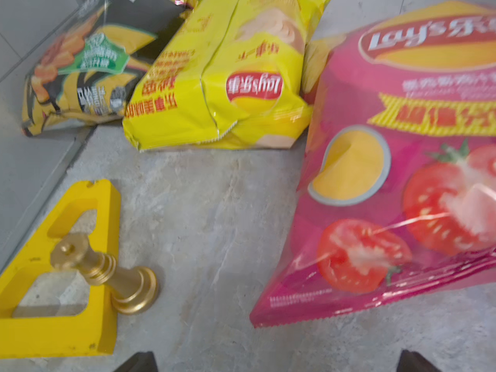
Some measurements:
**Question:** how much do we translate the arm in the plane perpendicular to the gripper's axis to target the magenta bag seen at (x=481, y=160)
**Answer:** right by 3.0 inches, up by 2.3 inches

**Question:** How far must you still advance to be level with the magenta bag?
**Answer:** 1.4 inches

